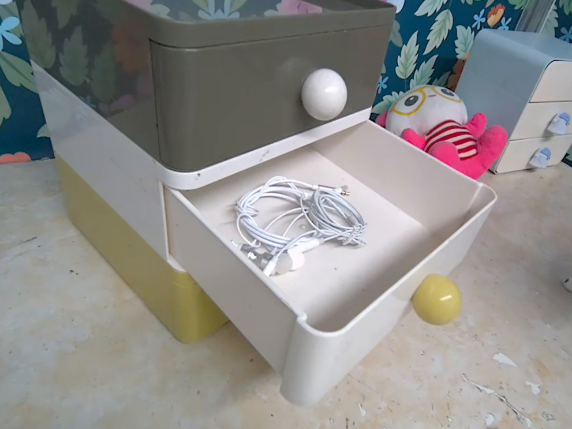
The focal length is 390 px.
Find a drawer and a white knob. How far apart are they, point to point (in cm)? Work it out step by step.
Drawer: pixel (369, 273), depth ≈ 26.6 cm
White knob: pixel (323, 85), depth ≈ 23.1 cm
Offset in the image plane ≈ 11.3 cm
Depth offset = 26.6 - 23.1 = 3.5 cm
Total distance = sqrt(offset in the image plane^2 + depth offset^2) = sqrt(11.3^2 + 3.5^2) = 11.8 cm
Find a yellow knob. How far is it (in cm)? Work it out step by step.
Pixel: (438, 299)
Edges: (425, 320), (451, 280)
Size in the image = sqrt((451 - 425)^2 + (320 - 280)^2) = 48 px
Physical size ≈ 2.7 cm
Depth = focal length * physical size / size in the image = 390 * 2.7 / 48 = 21.9 cm
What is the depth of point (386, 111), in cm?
70.6
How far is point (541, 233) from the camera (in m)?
0.522
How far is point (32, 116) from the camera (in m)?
0.452
